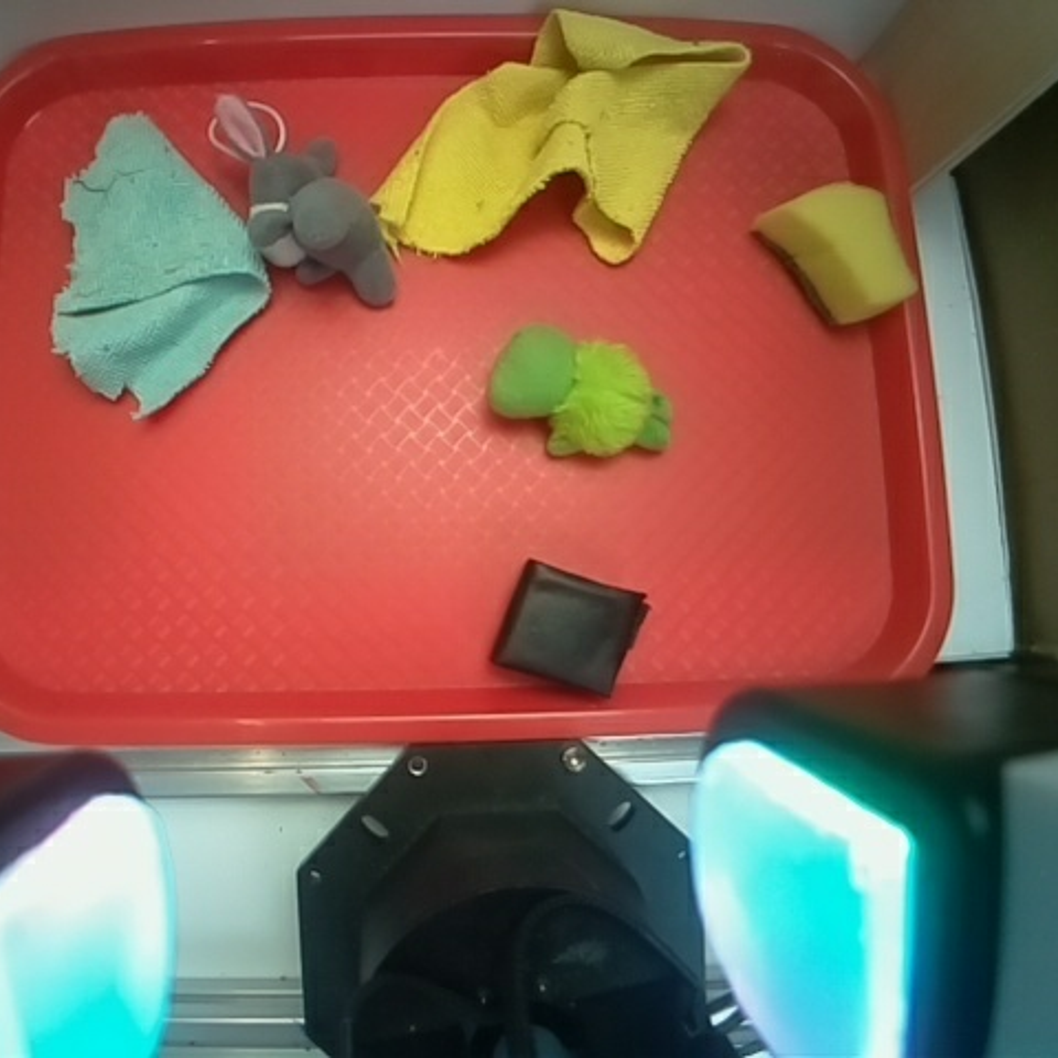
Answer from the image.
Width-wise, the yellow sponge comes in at 4.2 centimeters.
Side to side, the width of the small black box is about 4.8 centimeters.
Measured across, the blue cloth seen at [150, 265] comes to 9.4 centimeters.
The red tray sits 28.8 centimeters from the camera.
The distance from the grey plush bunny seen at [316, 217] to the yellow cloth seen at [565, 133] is 10.0 centimeters.
